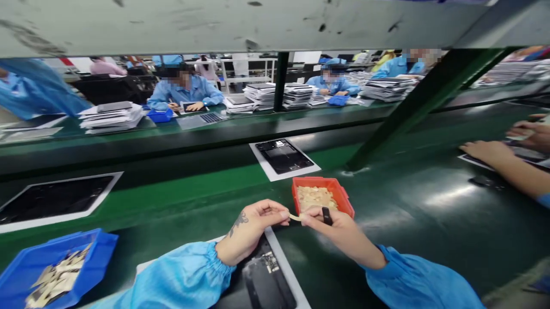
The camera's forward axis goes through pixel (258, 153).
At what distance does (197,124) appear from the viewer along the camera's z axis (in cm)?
83.6

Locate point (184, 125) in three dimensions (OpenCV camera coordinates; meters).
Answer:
(-0.449, -0.228, 0.827)

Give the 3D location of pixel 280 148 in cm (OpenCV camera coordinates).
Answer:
(10.5, -2.9, 62.2)

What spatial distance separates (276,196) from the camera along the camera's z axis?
410mm

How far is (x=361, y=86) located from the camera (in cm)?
136.1

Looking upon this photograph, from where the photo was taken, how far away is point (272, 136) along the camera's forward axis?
0.696m

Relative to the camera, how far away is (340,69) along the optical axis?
1295 millimetres

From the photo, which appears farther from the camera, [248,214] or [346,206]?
[346,206]

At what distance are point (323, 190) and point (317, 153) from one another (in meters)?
0.231

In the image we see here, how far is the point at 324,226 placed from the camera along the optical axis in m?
0.215

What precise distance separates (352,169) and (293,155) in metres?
0.219

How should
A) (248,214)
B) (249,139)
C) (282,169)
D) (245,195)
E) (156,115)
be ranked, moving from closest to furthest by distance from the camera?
(248,214) → (245,195) → (282,169) → (249,139) → (156,115)

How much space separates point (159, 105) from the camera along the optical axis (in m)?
1.061

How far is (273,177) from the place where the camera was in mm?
478

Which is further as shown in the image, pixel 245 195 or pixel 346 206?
pixel 245 195

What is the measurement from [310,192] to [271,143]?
0.345m

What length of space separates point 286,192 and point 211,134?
0.886m

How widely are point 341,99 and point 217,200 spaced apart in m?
1.212

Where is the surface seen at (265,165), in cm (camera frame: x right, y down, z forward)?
(2.9, 6.4, 52.6)

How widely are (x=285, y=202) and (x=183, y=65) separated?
1.321 metres

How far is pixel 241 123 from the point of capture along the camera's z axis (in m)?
1.061

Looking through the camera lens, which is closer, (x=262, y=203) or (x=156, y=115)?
(x=262, y=203)

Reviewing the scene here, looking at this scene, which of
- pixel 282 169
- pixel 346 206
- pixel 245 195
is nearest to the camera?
pixel 346 206
